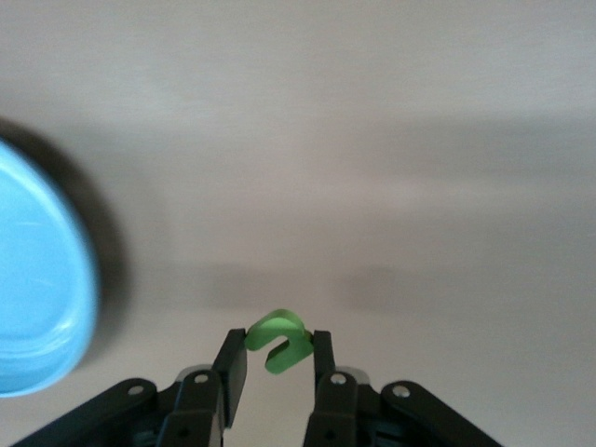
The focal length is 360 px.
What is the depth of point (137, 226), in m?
0.235
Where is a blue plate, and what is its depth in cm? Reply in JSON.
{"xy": [38, 306], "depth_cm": 25.6}
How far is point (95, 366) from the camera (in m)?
0.273
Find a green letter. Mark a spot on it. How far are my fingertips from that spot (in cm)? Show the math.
Where the fingertips would meet: pixel (278, 363), depth ≈ 16.4 cm
Green letter: pixel (275, 328), depth ≈ 14.8 cm
Forward = object depth − fingertip depth = 14.8 − 16.4 = -1.6 cm
Right of the fingertips ≈ 0.0 cm
Down from the fingertips ≈ -2.1 cm
Distance = √(forward² + right² + down²) = √((-1.6)² + 0.0² + (-2.1)²) = 2.6 cm
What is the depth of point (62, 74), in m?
0.212
